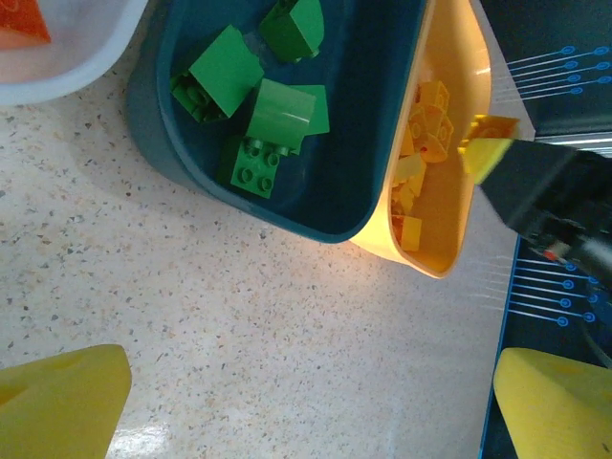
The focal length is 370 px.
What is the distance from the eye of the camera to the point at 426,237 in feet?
1.254

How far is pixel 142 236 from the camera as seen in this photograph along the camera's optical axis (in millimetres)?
205

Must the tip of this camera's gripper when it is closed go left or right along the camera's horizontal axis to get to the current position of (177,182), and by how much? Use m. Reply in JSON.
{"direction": "left", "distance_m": 0.070}

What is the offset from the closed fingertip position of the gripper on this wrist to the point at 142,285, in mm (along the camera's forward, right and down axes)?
(114, -93, -3)

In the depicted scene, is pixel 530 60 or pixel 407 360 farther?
pixel 530 60

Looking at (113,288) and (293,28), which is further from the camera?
(293,28)

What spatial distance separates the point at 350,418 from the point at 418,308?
15.8cm

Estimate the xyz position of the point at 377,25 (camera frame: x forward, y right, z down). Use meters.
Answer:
(0.292, 0.056, -0.161)

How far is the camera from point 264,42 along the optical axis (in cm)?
25.1

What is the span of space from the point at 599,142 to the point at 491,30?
1.229 feet

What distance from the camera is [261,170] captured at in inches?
9.21

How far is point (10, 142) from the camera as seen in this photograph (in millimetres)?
160

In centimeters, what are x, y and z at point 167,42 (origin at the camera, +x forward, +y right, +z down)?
(14.0, -5.2, -7.1)

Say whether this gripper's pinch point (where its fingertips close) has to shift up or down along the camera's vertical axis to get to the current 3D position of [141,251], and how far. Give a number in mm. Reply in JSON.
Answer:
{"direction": "up", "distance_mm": 22}

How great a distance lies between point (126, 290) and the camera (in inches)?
7.92

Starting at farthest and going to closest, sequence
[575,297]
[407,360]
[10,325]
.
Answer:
[575,297]
[407,360]
[10,325]

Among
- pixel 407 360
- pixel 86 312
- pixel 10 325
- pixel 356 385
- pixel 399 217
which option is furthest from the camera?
pixel 407 360

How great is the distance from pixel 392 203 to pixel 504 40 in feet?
1.351

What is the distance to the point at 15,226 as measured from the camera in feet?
0.538

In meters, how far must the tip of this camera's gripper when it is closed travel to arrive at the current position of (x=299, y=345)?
0.221

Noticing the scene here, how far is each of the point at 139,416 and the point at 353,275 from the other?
208 millimetres

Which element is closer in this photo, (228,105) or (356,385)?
(228,105)

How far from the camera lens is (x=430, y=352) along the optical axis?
49.3cm

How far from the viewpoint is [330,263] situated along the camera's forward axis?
326mm

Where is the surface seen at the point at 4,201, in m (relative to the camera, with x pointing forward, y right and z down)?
(0.160, -0.131, -0.012)

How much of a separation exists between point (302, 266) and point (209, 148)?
122 millimetres

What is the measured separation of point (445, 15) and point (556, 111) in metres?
0.522
